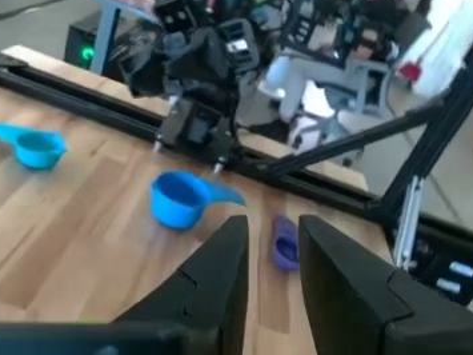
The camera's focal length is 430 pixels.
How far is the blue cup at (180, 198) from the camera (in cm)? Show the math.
Physical size ≈ 10.1 cm
Edge pixels: (152, 211), (218, 182)
Apparent size = √((218 − 152)² + (211 − 182)²) = 72 px
Depth = focal length × physical size / apparent size = 430 × 10.1 / 72 = 60.3 cm
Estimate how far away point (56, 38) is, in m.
3.327
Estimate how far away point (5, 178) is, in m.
0.534
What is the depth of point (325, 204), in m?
0.764
